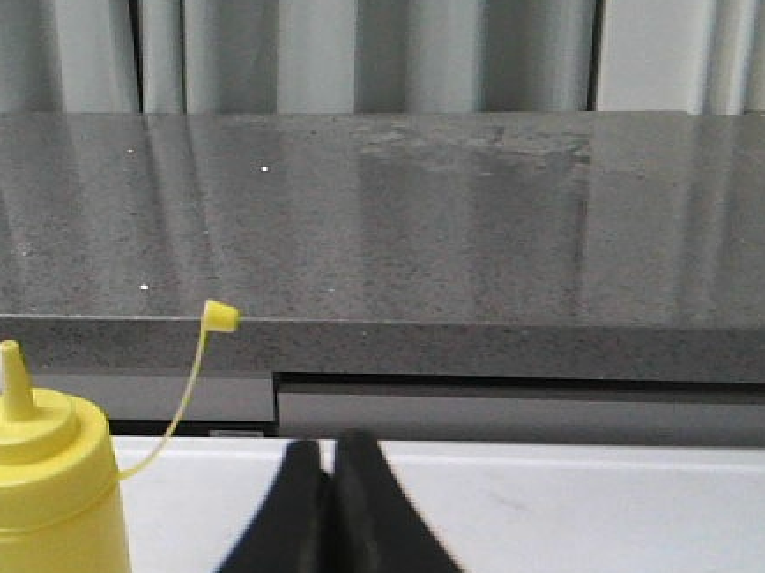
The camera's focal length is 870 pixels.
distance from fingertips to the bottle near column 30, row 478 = 21.8 cm.
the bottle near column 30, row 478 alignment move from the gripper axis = 10.8 cm left and 10.4 cm down.
